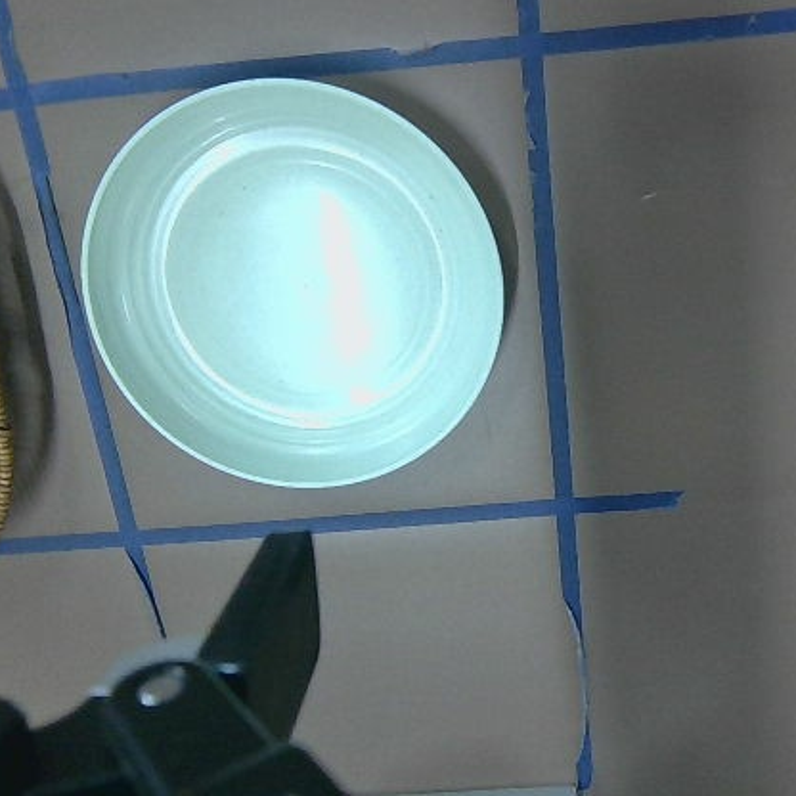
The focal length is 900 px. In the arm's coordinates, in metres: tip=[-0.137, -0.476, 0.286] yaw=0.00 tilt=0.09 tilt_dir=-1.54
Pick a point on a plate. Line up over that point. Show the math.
Plate: at (293, 278)
Spot straight below the gripper: (553, 239)
Offset right in the picture: about -0.127 m
Offset up in the picture: about -0.016 m
Picture right, in the arm's axes = (cos(yaw), sin(yaw)) = (cos(0.00), sin(0.00)) = (1.000, 0.000)
Picture up, in the arm's axes = (-sin(yaw), cos(yaw)) = (0.000, 1.000)
Move = offset right * picture right + offset up * picture up = -0.127 * (1.000, 0.000) + (-0.016) * (0.000, 1.000) = (-0.127, -0.016) m
New position = tip + move = (-0.137, -0.476) + (-0.127, -0.016) = (-0.264, -0.492) m
Length of the move = sqrt((-0.127)^2 + (-0.016)^2) = 0.128 m
Lined up already (within 0.02 m)? 0.128 >= 0.02, so no
